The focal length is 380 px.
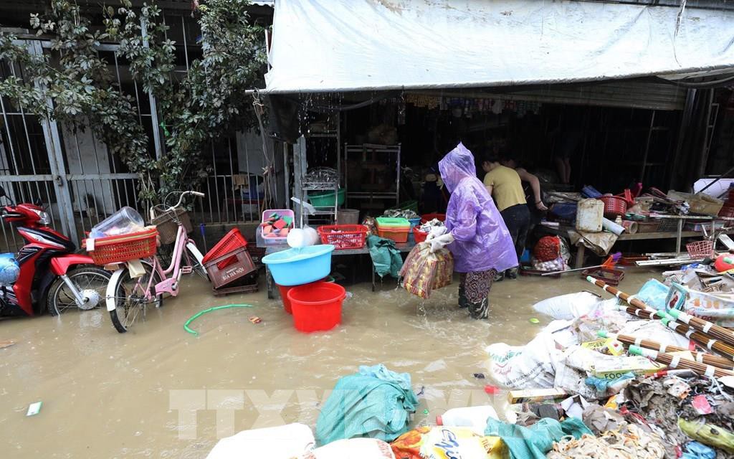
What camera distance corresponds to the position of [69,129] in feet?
17.9

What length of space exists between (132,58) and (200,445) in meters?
5.19

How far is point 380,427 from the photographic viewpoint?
2.41 metres

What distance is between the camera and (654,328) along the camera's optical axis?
118 inches

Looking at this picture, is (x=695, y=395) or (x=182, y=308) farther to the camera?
(x=182, y=308)

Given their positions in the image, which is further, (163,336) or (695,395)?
(163,336)

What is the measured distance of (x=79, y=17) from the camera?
16.7 ft

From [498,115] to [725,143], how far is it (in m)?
4.32

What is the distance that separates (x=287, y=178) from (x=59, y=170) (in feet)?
10.7

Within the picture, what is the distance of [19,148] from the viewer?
6.72m

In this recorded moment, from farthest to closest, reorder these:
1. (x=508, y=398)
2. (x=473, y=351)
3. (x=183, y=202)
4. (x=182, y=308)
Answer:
(x=183, y=202) > (x=182, y=308) > (x=473, y=351) > (x=508, y=398)

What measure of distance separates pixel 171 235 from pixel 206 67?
242 cm

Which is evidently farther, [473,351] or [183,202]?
[183,202]

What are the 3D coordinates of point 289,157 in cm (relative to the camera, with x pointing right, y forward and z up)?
(-129, 629, 120)

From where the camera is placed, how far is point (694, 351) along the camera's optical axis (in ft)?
8.78

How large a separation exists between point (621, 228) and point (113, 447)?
21.3ft

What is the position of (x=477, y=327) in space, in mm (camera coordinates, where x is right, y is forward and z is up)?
(1212, 4137, -1071)

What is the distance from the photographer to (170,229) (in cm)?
479

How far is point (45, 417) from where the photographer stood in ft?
9.30

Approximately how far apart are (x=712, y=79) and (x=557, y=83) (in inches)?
135

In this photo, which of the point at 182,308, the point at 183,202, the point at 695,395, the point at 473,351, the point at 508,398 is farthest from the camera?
the point at 183,202

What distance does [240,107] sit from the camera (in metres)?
5.58

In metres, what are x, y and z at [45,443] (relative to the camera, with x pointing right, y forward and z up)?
(-2.20, 2.59, -1.47)
